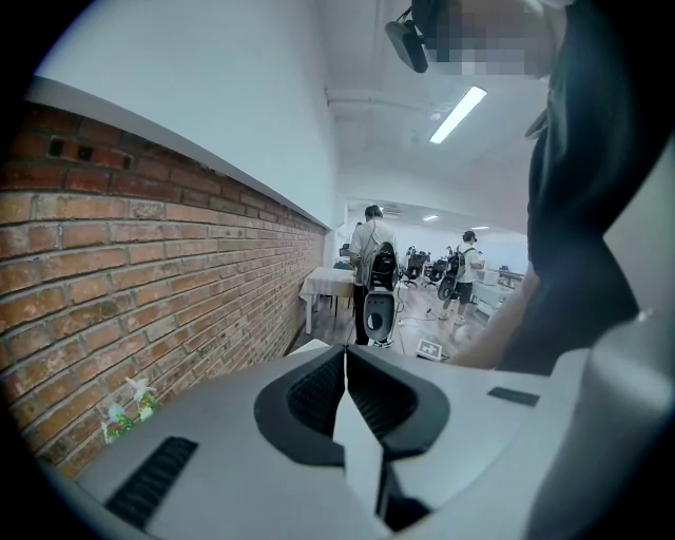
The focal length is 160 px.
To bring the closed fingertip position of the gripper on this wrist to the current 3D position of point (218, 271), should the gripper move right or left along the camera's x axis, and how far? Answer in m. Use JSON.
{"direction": "left", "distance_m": 0.530}

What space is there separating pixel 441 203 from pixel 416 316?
2425mm

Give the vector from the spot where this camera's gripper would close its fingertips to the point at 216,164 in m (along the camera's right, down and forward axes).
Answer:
(-0.415, -0.398, 0.281)

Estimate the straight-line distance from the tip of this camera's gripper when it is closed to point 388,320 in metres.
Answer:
1.450

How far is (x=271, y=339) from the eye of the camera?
1.148 metres

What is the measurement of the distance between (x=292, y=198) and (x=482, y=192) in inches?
166.82

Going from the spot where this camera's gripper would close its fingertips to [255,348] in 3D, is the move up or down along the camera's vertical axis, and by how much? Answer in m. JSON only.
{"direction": "down", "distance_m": 0.469}

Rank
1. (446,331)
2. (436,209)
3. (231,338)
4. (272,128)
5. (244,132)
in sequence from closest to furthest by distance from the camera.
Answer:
(244,132), (272,128), (231,338), (446,331), (436,209)

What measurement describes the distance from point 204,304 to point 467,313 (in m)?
4.368

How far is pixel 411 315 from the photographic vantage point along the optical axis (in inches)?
112.79

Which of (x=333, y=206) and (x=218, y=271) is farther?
(x=333, y=206)

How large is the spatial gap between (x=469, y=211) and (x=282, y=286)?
4028 millimetres

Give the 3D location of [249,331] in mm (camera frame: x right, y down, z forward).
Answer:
(-544, 377, 843)

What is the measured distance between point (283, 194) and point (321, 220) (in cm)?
117.0

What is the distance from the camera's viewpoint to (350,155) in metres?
2.868

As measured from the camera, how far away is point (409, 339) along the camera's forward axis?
82.19 inches

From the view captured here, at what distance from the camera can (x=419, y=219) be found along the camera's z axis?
14.790ft

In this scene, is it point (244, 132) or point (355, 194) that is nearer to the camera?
point (244, 132)

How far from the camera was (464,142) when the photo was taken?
2.091 m

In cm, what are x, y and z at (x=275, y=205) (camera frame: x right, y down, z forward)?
(-45.4, -44.5, 103.1)

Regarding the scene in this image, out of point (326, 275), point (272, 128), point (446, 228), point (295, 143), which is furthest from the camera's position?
point (446, 228)

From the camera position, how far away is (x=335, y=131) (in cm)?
210.3

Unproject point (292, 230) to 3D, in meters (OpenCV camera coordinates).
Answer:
(-0.442, -0.352, 1.417)

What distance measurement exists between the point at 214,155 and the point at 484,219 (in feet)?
15.113

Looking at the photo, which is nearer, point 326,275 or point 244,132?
point 244,132

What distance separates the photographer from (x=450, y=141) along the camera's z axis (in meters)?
2.188

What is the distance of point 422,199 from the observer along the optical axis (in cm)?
295.0
